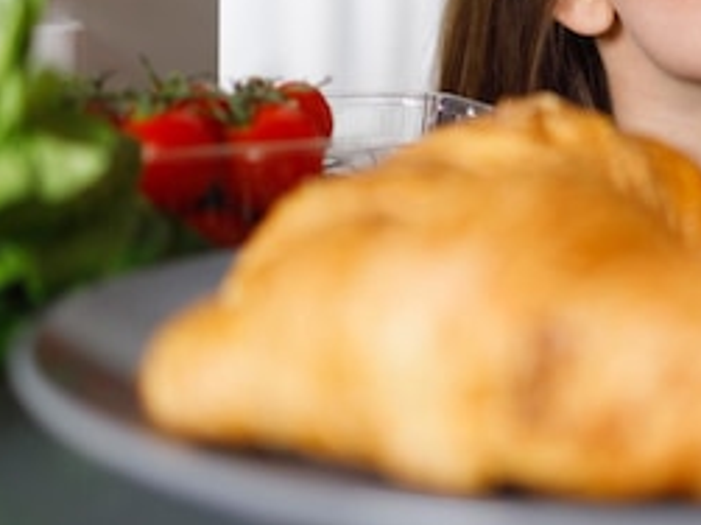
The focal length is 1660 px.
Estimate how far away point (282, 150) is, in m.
0.708
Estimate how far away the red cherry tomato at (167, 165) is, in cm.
68.2
